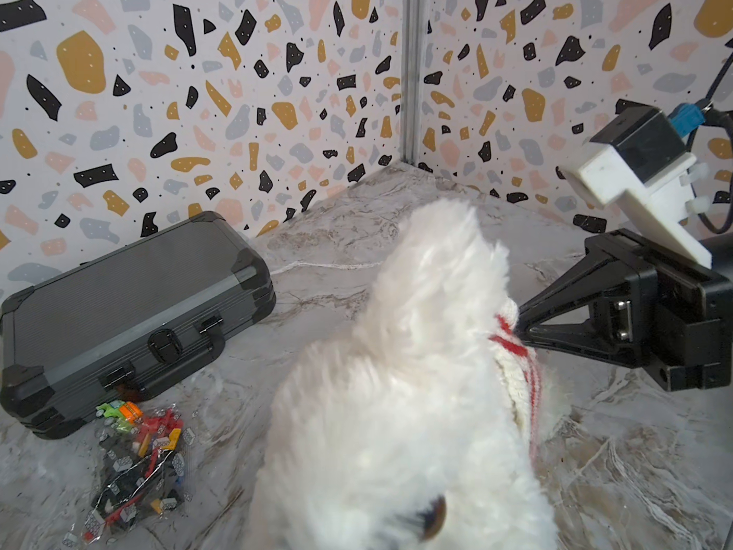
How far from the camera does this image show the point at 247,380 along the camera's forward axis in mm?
462

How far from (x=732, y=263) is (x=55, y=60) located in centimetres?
68.2

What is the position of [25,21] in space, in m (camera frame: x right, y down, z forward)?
(-0.403, -0.281, 0.387)

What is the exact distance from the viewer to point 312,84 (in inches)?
27.08

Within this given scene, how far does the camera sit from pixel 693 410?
424mm

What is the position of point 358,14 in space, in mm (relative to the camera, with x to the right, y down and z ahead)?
(-19, -473, 698)

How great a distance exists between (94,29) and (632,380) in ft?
2.595

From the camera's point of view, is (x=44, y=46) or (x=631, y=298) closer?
(x=631, y=298)

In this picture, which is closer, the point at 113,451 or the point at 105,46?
the point at 113,451

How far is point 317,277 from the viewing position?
23.86 inches

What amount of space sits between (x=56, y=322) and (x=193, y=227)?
8.77 inches

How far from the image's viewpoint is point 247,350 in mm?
497

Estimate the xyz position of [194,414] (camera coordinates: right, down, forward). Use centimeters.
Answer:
(-22.0, 16.7, 42.7)

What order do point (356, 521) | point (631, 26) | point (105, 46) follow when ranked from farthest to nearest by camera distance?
1. point (631, 26)
2. point (105, 46)
3. point (356, 521)

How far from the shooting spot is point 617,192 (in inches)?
8.46

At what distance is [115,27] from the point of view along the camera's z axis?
44.8cm

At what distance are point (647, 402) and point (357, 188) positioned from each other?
60.9cm

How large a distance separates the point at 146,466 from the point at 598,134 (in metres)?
0.485

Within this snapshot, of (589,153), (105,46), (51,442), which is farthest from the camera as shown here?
(105,46)

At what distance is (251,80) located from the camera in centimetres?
60.4

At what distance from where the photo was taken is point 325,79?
0.704m

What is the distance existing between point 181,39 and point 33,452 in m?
0.561

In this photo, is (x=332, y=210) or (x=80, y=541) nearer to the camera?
(x=80, y=541)
